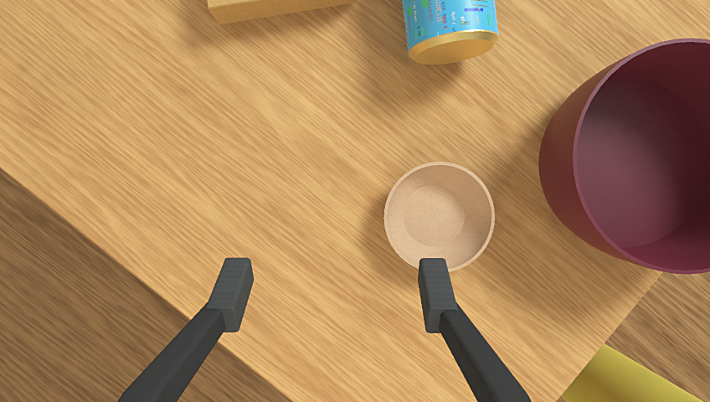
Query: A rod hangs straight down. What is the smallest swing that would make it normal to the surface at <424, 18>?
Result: 46 deg
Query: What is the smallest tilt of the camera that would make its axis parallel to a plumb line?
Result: 2 deg
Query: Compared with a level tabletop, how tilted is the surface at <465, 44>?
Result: 90 deg
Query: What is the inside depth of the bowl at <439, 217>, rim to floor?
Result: 0.021 m
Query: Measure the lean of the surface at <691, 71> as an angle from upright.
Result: 7 deg
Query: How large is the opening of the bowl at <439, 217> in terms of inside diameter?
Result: 0.081 m
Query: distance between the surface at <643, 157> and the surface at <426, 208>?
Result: 0.185 m
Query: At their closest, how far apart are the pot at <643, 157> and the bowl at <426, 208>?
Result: 0.045 m
